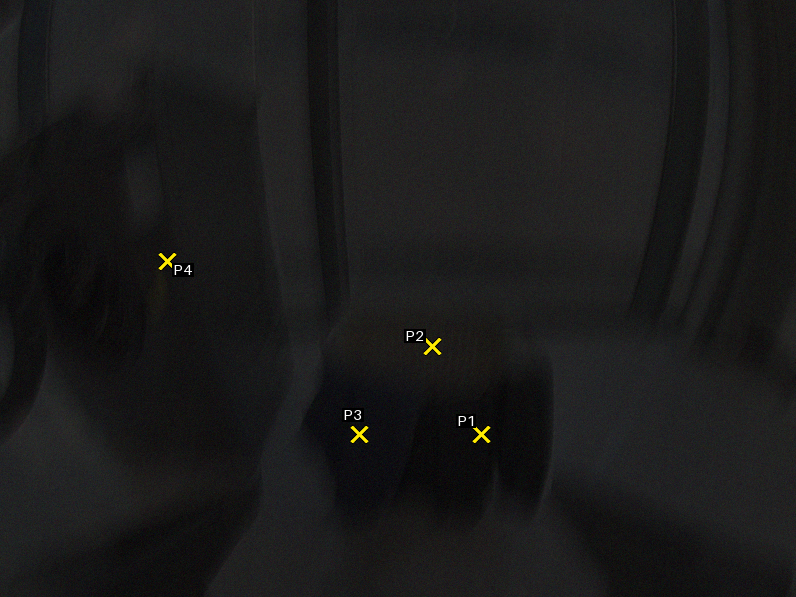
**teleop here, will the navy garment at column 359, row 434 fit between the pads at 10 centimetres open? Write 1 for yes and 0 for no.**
0

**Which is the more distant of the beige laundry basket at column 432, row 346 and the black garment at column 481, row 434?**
the beige laundry basket

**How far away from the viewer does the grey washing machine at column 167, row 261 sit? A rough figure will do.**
43 centimetres

